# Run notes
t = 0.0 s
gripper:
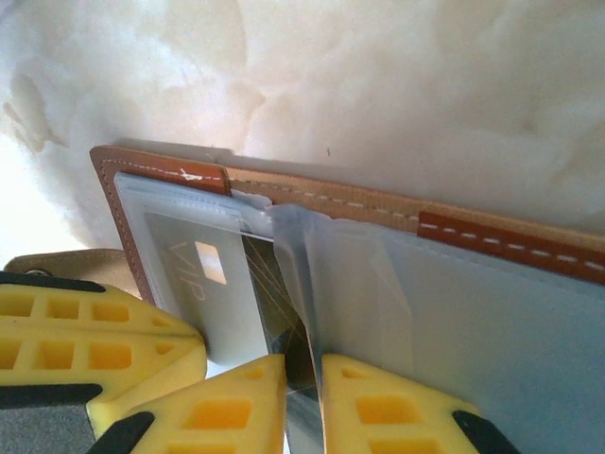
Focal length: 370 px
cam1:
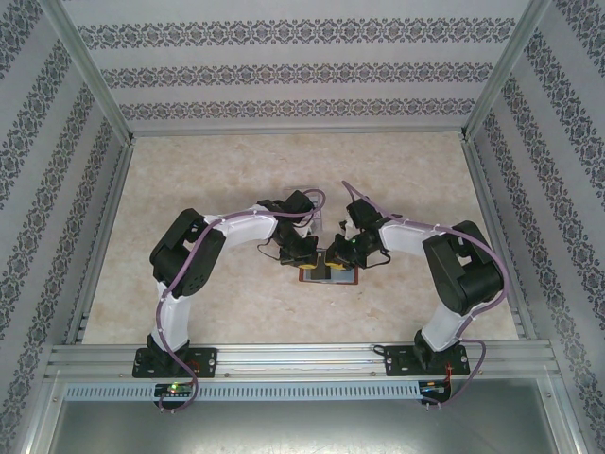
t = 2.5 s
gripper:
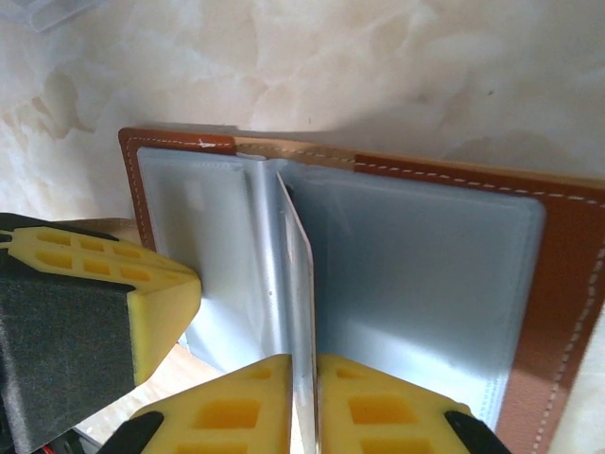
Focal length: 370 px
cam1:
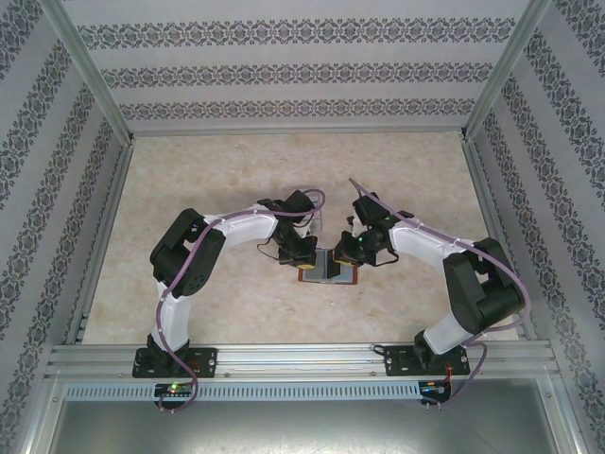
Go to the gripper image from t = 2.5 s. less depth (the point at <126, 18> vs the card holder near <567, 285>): The card holder near <567, 285>
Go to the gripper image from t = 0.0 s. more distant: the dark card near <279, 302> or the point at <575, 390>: The dark card near <279, 302>
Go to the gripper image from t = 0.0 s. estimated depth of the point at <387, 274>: 7 cm
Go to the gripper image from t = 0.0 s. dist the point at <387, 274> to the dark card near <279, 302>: 3 cm
